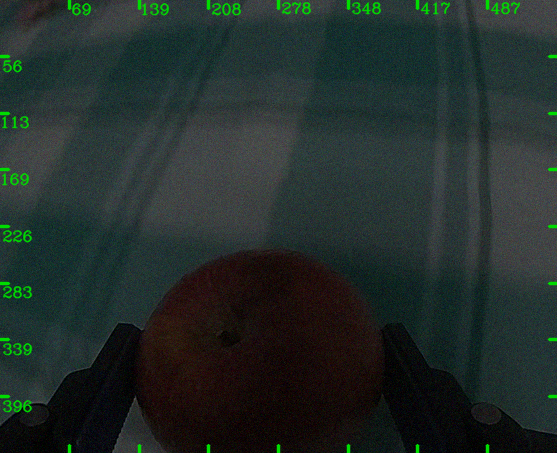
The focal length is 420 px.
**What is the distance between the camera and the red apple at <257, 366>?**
0.08 m

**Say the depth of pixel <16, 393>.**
0.18 m

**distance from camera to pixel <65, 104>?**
0.29 m

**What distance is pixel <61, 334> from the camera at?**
0.19 m

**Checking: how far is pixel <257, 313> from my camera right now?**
0.08 m

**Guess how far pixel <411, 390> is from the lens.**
0.08 m

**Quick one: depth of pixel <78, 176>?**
0.24 m

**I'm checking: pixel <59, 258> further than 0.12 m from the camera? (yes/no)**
yes

